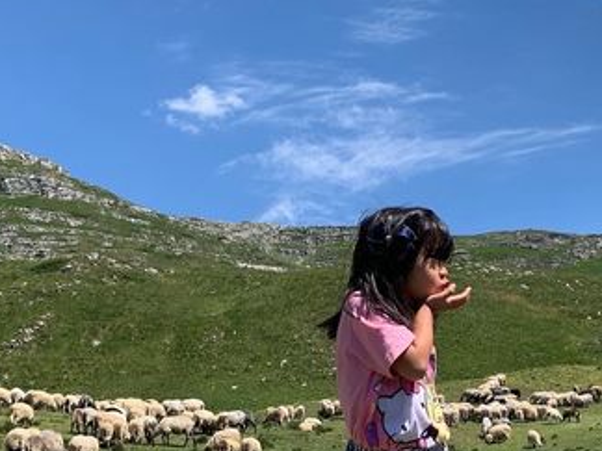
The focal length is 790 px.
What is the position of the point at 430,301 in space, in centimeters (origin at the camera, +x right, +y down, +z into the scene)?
(94, 56, 570)

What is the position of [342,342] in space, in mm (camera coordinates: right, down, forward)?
(305, 857, 5720)

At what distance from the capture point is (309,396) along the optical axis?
66.9m

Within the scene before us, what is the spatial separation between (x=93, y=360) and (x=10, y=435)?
4383 centimetres

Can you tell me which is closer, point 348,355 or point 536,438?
point 348,355

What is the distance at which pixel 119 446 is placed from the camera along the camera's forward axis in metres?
40.2

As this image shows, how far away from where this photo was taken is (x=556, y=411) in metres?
54.1

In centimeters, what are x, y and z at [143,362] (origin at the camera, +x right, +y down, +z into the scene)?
(-1475, 1311, 7547)

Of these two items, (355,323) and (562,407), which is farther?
(562,407)

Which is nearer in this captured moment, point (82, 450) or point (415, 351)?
point (415, 351)

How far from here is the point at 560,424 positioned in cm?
5160

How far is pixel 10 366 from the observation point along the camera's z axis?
7478cm

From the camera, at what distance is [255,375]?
7190cm

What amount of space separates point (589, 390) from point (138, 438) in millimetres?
37095

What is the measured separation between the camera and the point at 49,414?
48827 mm

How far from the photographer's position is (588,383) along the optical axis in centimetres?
6694

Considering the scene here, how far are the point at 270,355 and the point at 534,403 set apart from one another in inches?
1034

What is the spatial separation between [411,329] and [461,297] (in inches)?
19.3

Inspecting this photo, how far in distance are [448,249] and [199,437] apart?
4304cm

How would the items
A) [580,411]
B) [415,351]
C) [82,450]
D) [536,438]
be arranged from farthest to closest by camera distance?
[580,411]
[536,438]
[82,450]
[415,351]

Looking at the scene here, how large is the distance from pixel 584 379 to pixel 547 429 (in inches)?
816

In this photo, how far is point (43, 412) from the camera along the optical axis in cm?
5023

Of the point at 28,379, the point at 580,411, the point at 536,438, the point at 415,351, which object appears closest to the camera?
the point at 415,351
